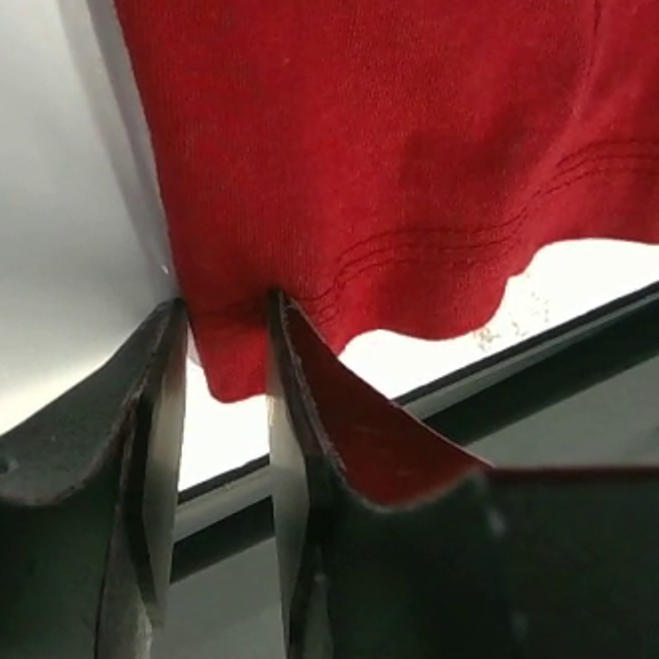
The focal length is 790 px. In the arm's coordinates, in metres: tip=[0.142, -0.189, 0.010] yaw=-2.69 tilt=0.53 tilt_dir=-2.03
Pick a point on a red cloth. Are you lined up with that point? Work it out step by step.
Red cloth: at (468, 2)
Where the gripper would land: (215, 313)
Offset right in the picture ≈ 0.048 m
Offset up in the picture ≈ 0.055 m
Picture right, in the arm's axes = (cos(yaw), sin(yaw)) = (cos(-2.69), sin(-2.69)) = (-0.900, -0.436)
Picture up, in the arm's axes = (-sin(yaw), cos(yaw)) = (0.436, -0.900)
Move = offset right · picture right + offset up · picture up = 0.048 · (-0.900, -0.436) + 0.055 · (0.436, -0.900) = (-0.019, -0.070) m
Target = tip + move = (0.142, -0.189) + (-0.019, -0.070) = (0.123, -0.259) m
Length of the move = √((-0.019)² + (-0.070)²) = 0.073 m
Lined up (within 0.02 m)? 0.073 ≥ 0.02, so no
